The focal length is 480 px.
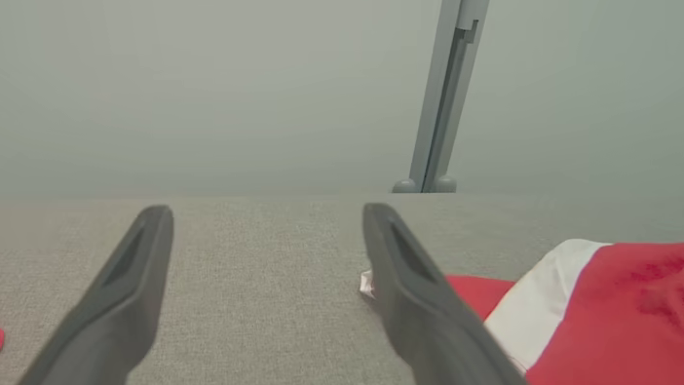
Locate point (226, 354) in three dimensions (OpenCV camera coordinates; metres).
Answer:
(-0.071, 0.100, 0.287)

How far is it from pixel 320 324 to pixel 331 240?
106 millimetres

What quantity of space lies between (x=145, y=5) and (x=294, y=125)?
0.905 ft

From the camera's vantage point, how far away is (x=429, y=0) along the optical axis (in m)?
0.711

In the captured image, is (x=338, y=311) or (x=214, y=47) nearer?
(x=338, y=311)

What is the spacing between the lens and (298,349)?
0.978 ft

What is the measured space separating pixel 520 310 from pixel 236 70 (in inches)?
20.40

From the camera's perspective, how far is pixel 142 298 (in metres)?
0.078

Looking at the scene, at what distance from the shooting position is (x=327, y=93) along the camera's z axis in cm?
73.5

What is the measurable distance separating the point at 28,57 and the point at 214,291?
497 mm

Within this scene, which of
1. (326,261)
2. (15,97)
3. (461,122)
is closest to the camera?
(326,261)

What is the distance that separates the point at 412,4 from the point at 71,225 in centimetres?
55.2

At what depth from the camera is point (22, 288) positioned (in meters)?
0.315

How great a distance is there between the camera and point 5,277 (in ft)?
1.060

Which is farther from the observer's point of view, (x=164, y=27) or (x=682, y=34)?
(x=682, y=34)

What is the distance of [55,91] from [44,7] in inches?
4.50

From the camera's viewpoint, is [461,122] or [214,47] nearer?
[214,47]

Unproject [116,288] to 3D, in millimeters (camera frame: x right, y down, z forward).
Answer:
(-38, 16, 77)

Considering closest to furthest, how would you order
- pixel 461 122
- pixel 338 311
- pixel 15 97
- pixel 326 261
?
1. pixel 338 311
2. pixel 326 261
3. pixel 15 97
4. pixel 461 122

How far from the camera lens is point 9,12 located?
56.5 centimetres

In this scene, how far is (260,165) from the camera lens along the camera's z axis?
2.502ft

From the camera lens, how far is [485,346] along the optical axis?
75 millimetres

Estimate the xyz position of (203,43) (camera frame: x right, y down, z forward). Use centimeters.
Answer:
(-19.6, -21.2, 65.3)
